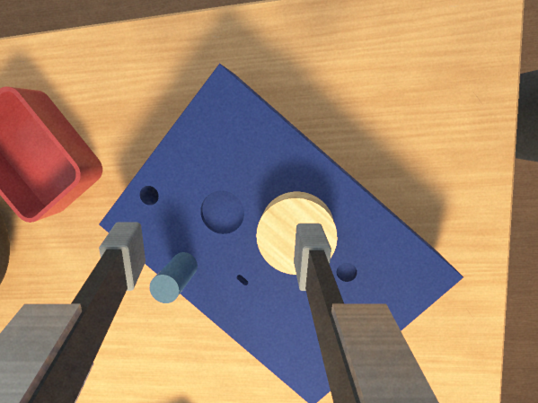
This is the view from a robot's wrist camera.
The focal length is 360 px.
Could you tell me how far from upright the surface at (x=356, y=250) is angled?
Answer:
~90 deg.
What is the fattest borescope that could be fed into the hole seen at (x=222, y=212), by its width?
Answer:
~3 cm.
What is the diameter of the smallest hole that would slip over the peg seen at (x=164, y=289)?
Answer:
~2 cm.
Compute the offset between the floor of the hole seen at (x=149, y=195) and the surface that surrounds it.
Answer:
~2 cm.
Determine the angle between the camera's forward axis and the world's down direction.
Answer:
~13 deg.
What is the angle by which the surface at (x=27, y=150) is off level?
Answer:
~0 deg.
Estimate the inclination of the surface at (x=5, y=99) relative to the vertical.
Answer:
~0 deg.
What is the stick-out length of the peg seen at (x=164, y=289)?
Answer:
~4 cm.
